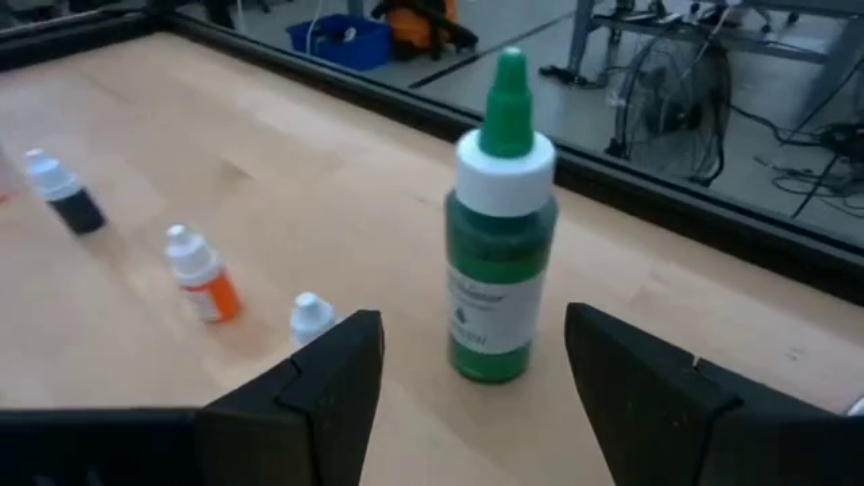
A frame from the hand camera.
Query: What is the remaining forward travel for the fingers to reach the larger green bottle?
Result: around 25 millimetres
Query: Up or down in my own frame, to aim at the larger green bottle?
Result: up
